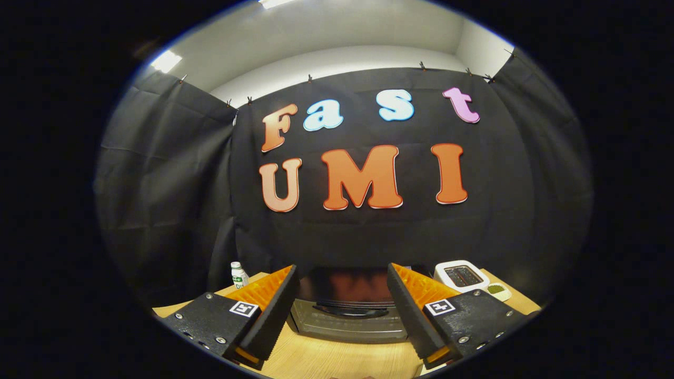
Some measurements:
**quick q: the spot at 454,142 under 100 cm from the cam?
[A] Yes [B] No**
A

**How far does the spot at 471,215 lie from the point of view of this shot?
[A] 56.7 cm [B] 79.5 cm**
A

**The spot at 234,123 — depth?
[A] 338.4 cm [B] 614.5 cm [C] 186.4 cm [D] 102.6 cm**
D

